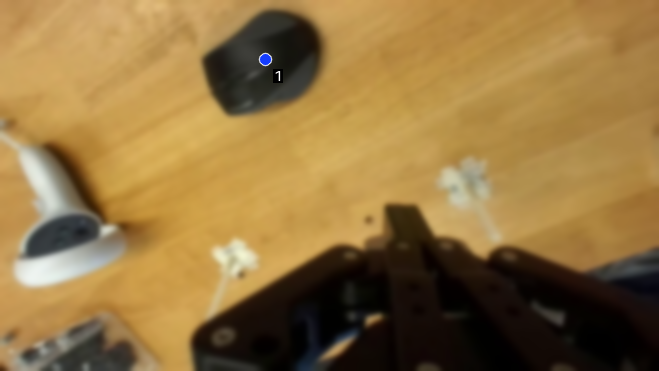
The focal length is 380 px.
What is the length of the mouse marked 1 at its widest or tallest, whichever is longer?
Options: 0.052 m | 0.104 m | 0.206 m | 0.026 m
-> 0.104 m
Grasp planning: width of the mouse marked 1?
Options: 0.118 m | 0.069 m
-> 0.069 m
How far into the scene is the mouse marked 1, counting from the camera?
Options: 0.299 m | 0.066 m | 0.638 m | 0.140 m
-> 0.299 m
